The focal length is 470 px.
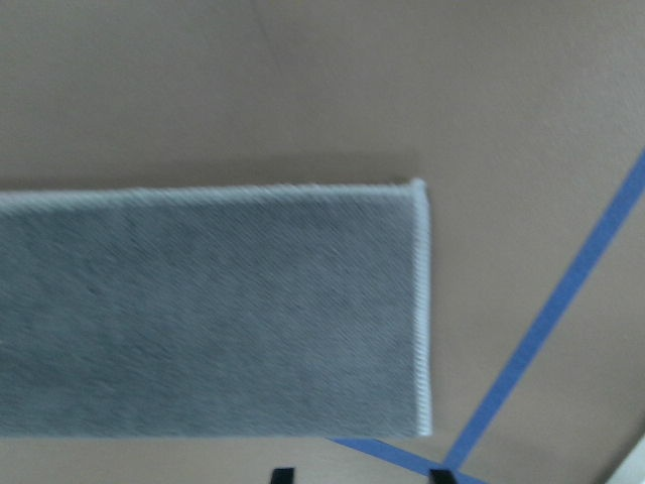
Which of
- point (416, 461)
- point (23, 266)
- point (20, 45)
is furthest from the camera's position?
point (416, 461)

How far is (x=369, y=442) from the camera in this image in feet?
0.787

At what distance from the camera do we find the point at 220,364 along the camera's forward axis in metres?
0.219

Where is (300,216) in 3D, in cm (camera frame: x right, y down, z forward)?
(-0.9, -1.0, 19.3)

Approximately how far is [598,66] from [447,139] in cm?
6.3

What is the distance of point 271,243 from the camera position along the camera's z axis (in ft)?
0.644

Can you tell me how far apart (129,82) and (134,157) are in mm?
30

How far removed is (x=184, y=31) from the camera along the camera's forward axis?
0.179 metres

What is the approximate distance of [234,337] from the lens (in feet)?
0.701

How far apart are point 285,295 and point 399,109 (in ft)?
0.304

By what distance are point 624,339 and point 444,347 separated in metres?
0.084

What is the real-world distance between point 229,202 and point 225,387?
0.093 metres

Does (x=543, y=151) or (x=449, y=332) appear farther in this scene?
(x=449, y=332)

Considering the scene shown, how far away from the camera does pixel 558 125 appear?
188mm

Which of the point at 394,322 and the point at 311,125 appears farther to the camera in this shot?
the point at 394,322

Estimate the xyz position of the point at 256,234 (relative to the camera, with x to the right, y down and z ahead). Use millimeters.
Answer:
(-28, -2, 195)

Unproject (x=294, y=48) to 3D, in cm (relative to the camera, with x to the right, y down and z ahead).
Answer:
(-1.1, -7.4, 18.1)

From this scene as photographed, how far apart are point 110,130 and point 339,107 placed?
0.094 meters

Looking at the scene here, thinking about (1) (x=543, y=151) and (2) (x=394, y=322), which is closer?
(1) (x=543, y=151)

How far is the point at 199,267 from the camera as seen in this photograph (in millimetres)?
200

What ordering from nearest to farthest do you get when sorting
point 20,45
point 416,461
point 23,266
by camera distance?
point 20,45, point 23,266, point 416,461

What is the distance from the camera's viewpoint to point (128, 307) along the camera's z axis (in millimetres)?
208

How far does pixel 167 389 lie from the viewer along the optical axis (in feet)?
0.736
